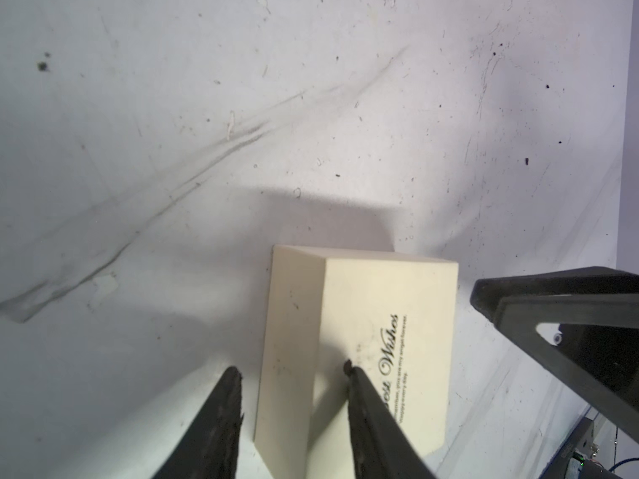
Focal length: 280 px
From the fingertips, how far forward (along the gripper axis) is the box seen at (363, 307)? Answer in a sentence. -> The along-axis distance from the fingertips to the box seen at (363, 307) works out to 1.5 centimeters.
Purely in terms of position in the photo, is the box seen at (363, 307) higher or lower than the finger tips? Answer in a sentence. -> The box seen at (363, 307) is higher in the photo.
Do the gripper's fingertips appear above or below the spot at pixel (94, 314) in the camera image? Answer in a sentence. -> In the camera image, the gripper's fingertips are below the spot at pixel (94, 314).
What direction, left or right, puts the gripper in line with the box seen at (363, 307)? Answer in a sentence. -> From the hand's current position, the box seen at (363, 307) is to the right.
